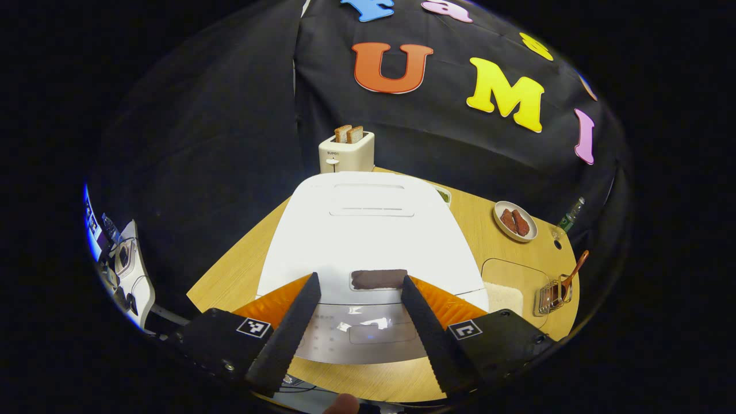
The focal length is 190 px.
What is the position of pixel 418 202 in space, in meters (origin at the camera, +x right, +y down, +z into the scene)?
(0.068, -0.011, 0.232)

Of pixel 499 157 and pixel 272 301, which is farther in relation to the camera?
pixel 499 157

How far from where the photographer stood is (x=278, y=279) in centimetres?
13.7

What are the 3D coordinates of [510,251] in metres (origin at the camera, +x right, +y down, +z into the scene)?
(0.370, 0.122, 0.351)

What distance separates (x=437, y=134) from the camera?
58.0cm

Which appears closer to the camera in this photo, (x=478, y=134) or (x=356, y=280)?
(x=356, y=280)

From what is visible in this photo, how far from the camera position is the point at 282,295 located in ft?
0.35

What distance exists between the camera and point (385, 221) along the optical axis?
202 millimetres

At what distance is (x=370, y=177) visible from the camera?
0.27m

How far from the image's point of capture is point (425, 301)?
106 mm

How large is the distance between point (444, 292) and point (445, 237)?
0.288 feet

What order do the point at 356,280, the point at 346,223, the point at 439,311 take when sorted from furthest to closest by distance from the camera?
the point at 346,223 > the point at 356,280 > the point at 439,311

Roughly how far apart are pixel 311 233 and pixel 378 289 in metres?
0.09

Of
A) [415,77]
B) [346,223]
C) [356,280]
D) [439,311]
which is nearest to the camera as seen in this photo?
[439,311]

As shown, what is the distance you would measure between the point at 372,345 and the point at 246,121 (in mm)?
745

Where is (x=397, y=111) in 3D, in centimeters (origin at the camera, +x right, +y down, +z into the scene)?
(11.3, -40.3, 56.9)

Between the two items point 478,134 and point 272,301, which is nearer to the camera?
point 272,301

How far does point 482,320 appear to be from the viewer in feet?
0.21

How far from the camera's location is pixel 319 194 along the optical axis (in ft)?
0.77

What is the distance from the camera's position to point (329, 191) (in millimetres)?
239

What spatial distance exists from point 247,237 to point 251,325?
361 mm

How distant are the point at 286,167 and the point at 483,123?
0.82 metres

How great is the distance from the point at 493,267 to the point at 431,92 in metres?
0.64
